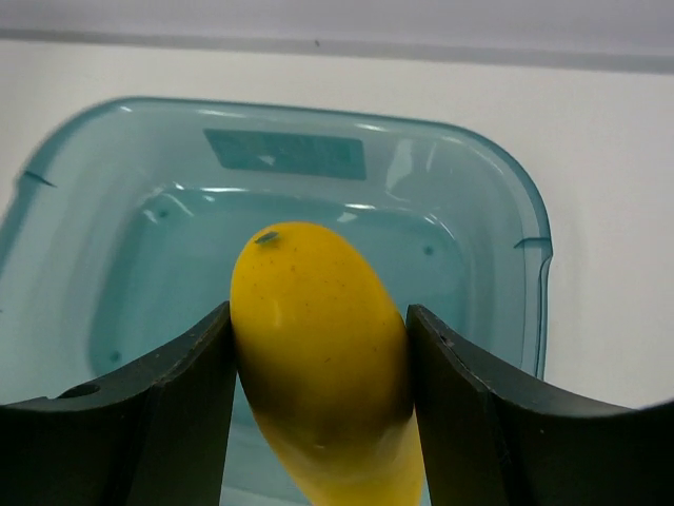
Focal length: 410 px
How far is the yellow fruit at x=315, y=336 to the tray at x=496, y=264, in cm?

They're about 20.5 centimetres apart.

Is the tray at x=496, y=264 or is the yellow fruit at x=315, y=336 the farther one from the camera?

Farther: the tray

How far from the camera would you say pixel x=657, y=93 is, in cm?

35.7 centimetres from the camera.

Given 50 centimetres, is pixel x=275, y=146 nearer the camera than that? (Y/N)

Y

